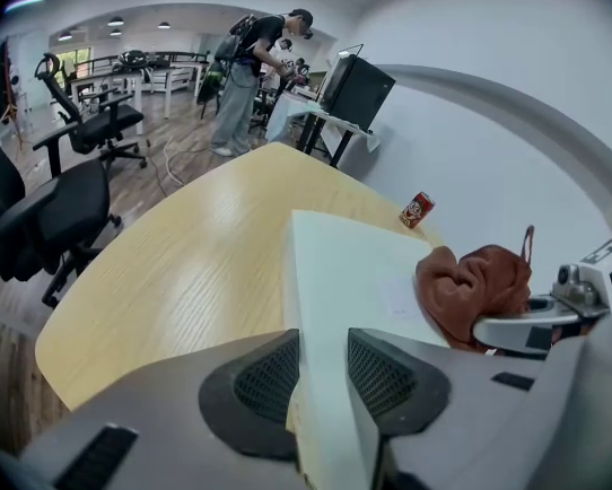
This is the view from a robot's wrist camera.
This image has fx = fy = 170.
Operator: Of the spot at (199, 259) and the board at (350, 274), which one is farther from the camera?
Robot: The spot at (199, 259)
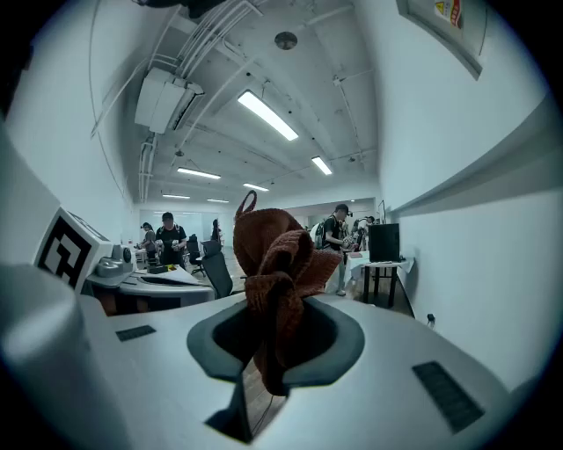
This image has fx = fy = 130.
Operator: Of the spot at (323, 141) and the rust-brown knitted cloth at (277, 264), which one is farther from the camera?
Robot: The spot at (323, 141)
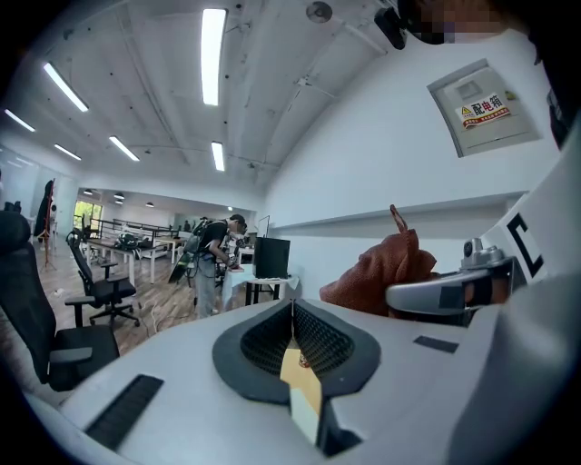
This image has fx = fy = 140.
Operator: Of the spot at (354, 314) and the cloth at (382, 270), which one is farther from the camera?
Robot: The cloth at (382, 270)
